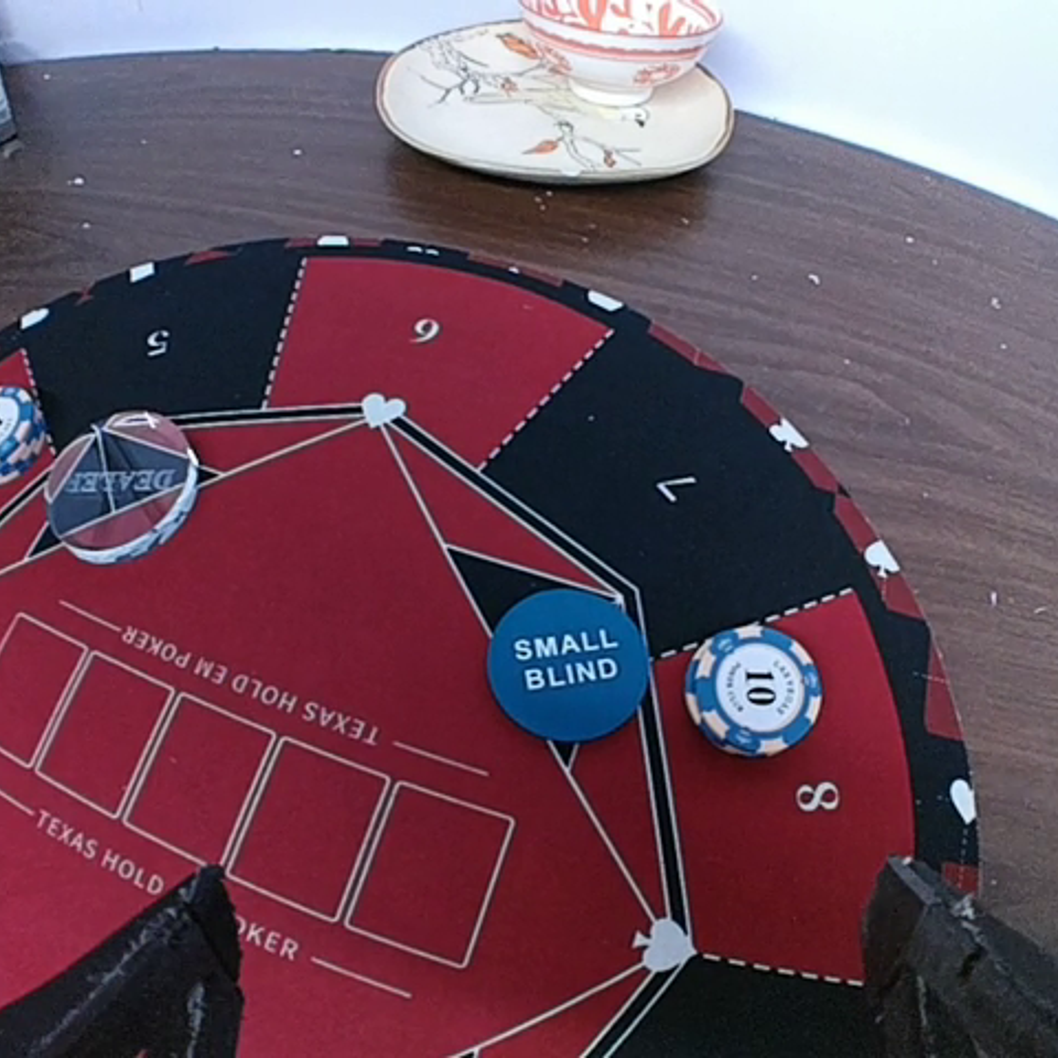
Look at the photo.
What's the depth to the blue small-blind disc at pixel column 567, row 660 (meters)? 0.221 meters
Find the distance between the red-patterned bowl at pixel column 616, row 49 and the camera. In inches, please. 12.8 inches
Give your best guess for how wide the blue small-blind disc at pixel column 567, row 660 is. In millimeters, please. 48 millimeters
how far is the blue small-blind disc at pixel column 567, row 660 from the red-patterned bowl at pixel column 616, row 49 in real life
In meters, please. 0.300 meters
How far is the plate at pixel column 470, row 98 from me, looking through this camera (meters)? 0.382 meters
